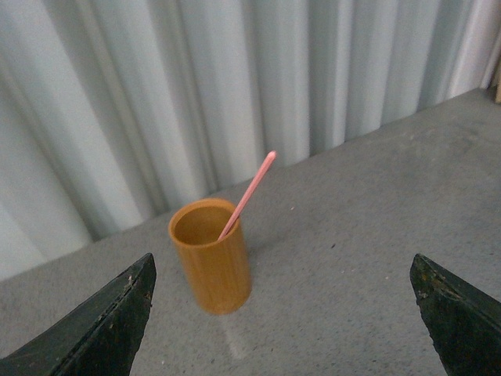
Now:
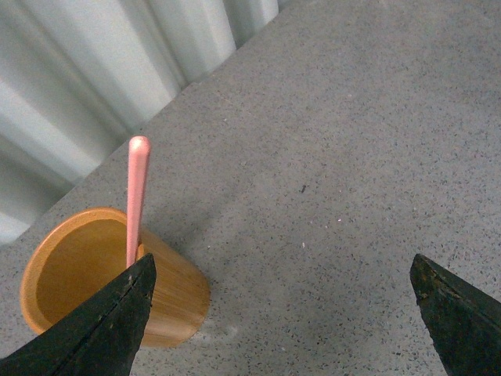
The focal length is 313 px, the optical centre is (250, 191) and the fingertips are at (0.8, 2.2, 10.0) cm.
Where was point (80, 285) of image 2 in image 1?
[187, 242]
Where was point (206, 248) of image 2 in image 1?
[256, 264]
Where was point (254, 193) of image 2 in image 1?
[298, 241]
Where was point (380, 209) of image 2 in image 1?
[384, 271]
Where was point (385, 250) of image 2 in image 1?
[381, 295]
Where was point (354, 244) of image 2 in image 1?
[359, 287]
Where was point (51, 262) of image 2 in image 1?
[181, 220]
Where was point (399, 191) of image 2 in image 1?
[400, 264]
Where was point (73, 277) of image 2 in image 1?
[186, 237]
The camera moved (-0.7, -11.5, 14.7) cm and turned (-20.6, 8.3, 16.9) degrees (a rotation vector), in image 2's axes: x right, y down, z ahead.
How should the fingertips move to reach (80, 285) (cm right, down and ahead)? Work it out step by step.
Match in image 1: (187, 242)
Lens distortion: small
With the camera's turn undone = (187, 242) rotated by (20.6, -8.3, -16.9) degrees = (140, 153)
Disparity in y = 153 - 285 = -132 px
Pixels from centre = 153 - 191 = -38 px
Depth = (focal length · move down - pixels from centre · move ahead) / disparity = (313 · (-11.5) - (-38) · 14.7) / (-132) = (-3599.5 - (-558.6)) / (-132) = -3040.9 / (-132) = 23.0 cm
Right of the camera ≈ -12.7 cm
Down from the camera ≈ 7.0 cm
Offset = (right, down, depth) - fingertips = (-12.7, 7.0, 23.0) - (0.8, 2.2, 10.0) = (-13.5, 4.8, 13.0) cm
Between the fingers? no
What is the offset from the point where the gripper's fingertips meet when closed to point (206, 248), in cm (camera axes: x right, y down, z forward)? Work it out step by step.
Match in image 1: (256, 264)
Lens distortion: small
With the camera's turn undone = (256, 264) rotated by (20.6, -8.3, -16.9) degrees = (215, 153)
Disparity in y = 153 - 248 = -95 px
Pixels from centre = 153 - 191 = -38 px
Depth = (focal length · move down - pixels from centre · move ahead) / disparity = (313 · (-11.5) - (-38) · 14.7) / (-95) = (-3599.5 - (-558.6)) / (-95) = -3040.9 / (-95) = 32.0 cm
Right of the camera = (x - centre x) · depth / focal length = (206 - 250) · 32.0 / 313 = -4.5 cm
Down from the camera = (y - centre y) · depth / focal length = (248 - 191) · 32.0 / 313 = 5.8 cm
Offset = (right, down, depth) - fingertips = (-4.5, 5.8, 32.0) - (0.8, 2.2, 10.0) = (-5.3, 3.6, 22.0) cm
Between the fingers? no
